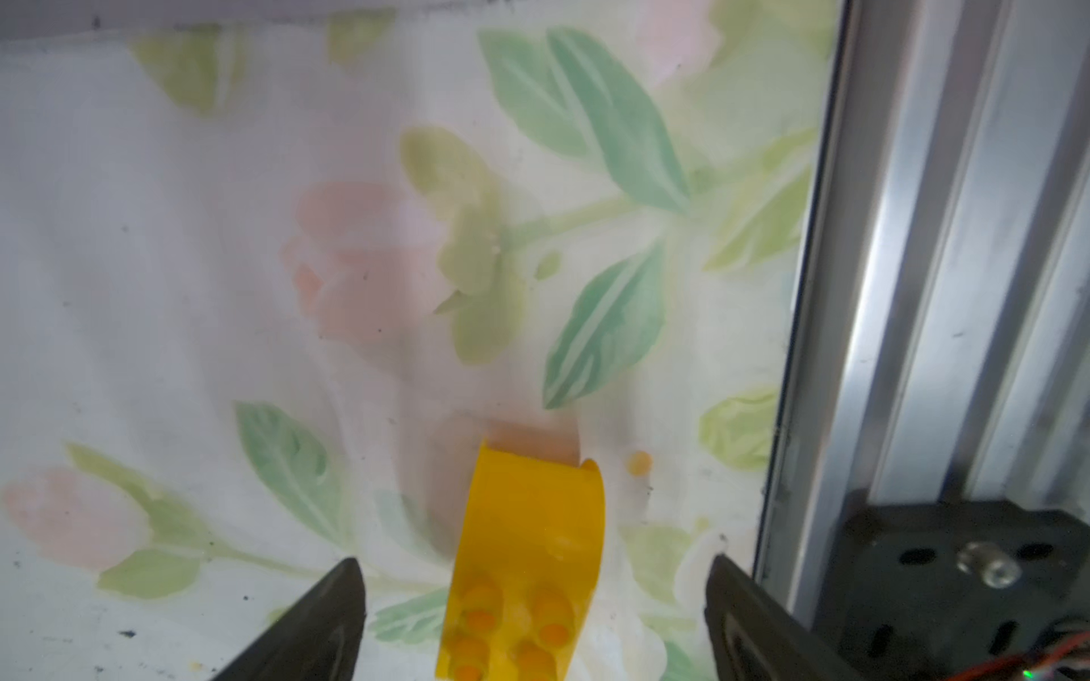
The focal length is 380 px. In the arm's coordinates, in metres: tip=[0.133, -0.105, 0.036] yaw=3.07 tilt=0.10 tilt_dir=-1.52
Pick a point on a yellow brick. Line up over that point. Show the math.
Yellow brick: pixel (535, 517)
Spot straight below the gripper: (538, 571)
Error right in the image ~ -0.001 m
Error up in the image ~ 0.011 m
Image right, in the arm's axes = (cos(yaw), sin(yaw)) = (cos(3.07), sin(3.07)) = (-0.997, 0.072)
Image up, in the arm's axes = (-sin(yaw), cos(yaw)) = (-0.072, -0.997)
Move = error right * image right + error up * image up = -0.001 * (-0.997, 0.072) + 0.011 * (-0.072, -0.997) = (0.000, -0.011) m
Target = tip + move = (0.133, -0.105) + (0.000, -0.011) = (0.133, -0.116) m
Distance to move = sqrt(0.000**2 + (-0.011)**2) = 0.011 m
Lined up to begin with (within 0.02 m)? 0.011 < 0.02, so yes
